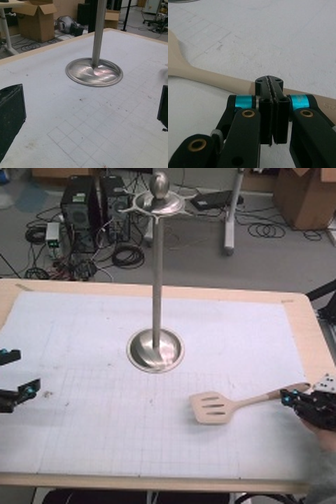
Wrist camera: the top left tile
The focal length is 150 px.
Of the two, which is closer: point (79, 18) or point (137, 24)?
point (79, 18)

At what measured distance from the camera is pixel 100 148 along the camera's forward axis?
0.722ft

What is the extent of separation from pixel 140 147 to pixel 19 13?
240.3cm

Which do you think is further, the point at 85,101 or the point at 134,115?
the point at 85,101

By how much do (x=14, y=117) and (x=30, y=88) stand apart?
0.260 m

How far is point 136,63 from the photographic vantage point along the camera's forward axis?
1.535 ft

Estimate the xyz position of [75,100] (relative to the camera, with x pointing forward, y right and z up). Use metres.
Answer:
(0.303, -0.017, -0.033)

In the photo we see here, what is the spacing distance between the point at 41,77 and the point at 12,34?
2287mm

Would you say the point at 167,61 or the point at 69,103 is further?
the point at 167,61

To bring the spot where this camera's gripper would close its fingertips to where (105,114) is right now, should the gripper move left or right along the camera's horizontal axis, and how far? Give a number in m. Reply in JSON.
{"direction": "right", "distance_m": 0.034}

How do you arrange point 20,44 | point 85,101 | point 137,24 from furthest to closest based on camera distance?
point 137,24 > point 20,44 > point 85,101

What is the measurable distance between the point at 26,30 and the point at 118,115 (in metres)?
2.297

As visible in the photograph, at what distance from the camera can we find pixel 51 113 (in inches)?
10.60

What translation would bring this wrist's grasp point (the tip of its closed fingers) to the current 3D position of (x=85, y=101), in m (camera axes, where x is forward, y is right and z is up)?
(0.188, -0.002, -0.028)

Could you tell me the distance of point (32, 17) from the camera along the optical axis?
2033mm

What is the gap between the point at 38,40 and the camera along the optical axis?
2.170 metres

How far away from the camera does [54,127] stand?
0.797 feet

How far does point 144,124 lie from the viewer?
10.50 inches

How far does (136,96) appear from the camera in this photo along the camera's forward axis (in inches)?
12.94

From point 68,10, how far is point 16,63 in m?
2.859

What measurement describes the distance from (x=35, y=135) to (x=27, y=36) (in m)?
2.312

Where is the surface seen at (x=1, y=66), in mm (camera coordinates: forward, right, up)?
(389, -218, 45)

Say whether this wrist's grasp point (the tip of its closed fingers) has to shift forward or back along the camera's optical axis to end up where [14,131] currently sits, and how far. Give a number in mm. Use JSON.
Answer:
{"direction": "back", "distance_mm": 37}

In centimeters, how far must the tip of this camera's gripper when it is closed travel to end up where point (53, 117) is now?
16.6

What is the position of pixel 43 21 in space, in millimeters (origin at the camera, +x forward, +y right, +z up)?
(2050, -554, 858)

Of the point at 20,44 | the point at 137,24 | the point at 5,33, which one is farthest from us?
the point at 137,24

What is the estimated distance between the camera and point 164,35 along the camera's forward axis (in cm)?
322.2
